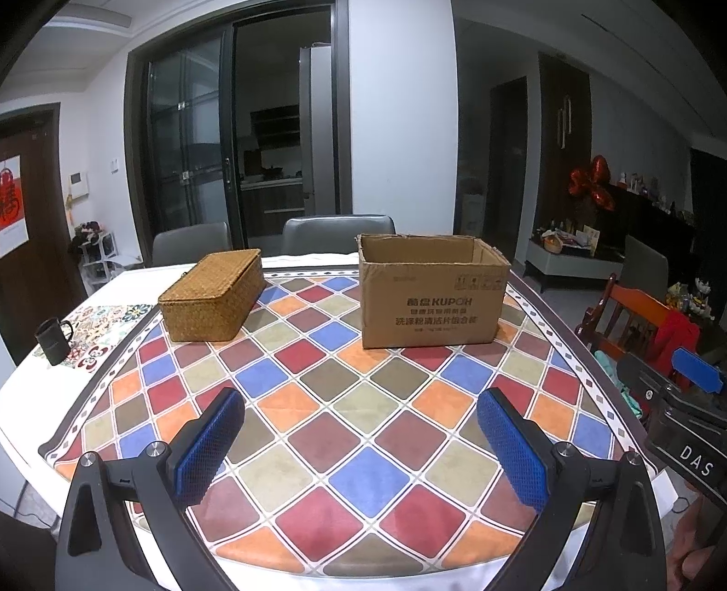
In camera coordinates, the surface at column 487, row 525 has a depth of 19.3 centimeters.
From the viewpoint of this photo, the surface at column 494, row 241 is 328.5 centimeters away.
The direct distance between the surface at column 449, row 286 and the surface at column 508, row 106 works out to 334.4 centimeters.
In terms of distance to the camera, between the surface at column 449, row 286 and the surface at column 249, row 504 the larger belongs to the surface at column 449, row 286.
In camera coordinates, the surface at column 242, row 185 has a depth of 323.1 centimeters.
